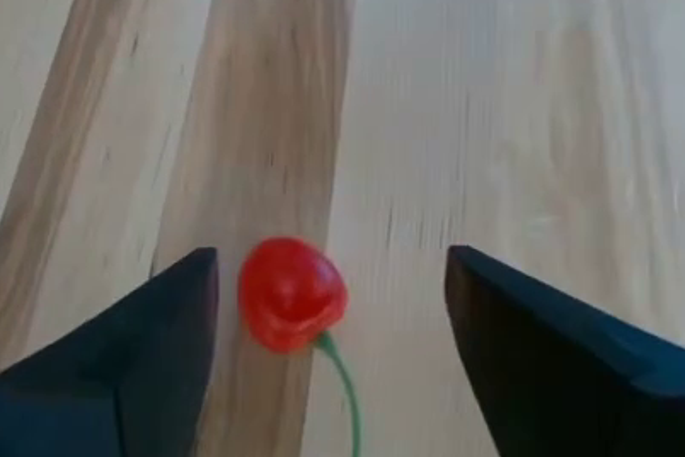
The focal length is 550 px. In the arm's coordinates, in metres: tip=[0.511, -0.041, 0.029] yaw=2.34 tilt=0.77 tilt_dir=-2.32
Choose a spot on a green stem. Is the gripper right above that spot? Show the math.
Green stem: at (328, 345)
Spot straight below the gripper: (333, 283)
Error right in the image: about -0.001 m
Error up in the image: about -0.011 m
Image right, in the arm's axes = (cos(yaw), sin(yaw)) = (cos(2.34), sin(2.34)) = (-0.696, 0.718)
Image up, in the arm's axes = (-sin(yaw), cos(yaw)) = (-0.718, -0.696)
Move = error right * image right + error up * image up = -0.001 * (-0.696, 0.718) + (-0.011) * (-0.718, -0.696) = (0.009, 0.007) m
New position = tip + move = (0.511, -0.041) + (0.009, 0.007) = (0.520, -0.034) m
Length of the move = sqrt(0.009^2 + 0.007^2) = 0.011 m
Lined up (within 0.02 m)? 0.011 < 0.02, so yes
